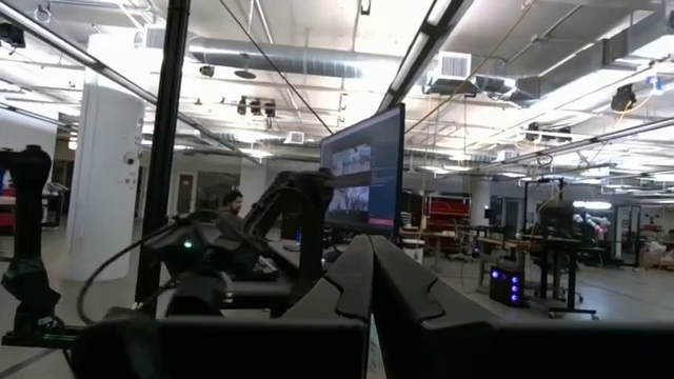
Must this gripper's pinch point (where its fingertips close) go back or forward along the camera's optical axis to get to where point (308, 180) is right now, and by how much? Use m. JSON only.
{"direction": "forward", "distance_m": 0.579}

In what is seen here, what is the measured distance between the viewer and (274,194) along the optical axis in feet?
2.099

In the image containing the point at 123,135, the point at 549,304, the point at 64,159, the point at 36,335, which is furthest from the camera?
the point at 64,159

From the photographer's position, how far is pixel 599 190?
5.778 m

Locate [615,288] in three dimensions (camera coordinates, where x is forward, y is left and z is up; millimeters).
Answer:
(5119, -4214, -1486)

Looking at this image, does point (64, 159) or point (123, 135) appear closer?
point (123, 135)

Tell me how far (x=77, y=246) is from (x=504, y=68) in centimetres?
520.0

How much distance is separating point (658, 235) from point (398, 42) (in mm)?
5695

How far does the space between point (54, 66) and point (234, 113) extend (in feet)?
7.682

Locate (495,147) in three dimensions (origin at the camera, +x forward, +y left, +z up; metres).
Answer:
(5.815, -2.705, 0.734)

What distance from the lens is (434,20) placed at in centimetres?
224.0

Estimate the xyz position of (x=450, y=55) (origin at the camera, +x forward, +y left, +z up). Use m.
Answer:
(3.669, -1.220, 1.463)

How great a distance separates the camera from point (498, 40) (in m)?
3.540

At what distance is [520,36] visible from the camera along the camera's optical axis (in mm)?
3440

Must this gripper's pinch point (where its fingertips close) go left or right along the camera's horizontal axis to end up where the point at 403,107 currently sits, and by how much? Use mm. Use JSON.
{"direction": "right", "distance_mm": 204}

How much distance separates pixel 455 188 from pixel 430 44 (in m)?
3.924

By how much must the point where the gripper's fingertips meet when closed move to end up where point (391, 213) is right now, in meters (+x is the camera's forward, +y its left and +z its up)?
(0.974, -0.160, -0.052)

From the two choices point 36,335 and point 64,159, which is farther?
point 64,159

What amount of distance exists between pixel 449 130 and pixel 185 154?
14.408ft

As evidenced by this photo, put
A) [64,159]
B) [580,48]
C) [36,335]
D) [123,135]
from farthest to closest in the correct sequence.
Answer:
1. [64,159]
2. [123,135]
3. [580,48]
4. [36,335]

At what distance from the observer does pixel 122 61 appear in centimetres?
390.2

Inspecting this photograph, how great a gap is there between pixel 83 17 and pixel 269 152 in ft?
9.587

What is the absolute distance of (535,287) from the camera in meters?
4.591

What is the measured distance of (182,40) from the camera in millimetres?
774

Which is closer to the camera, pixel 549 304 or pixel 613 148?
pixel 549 304

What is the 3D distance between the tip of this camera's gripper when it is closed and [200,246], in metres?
0.435

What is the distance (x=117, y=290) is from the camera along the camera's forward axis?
140.69 inches
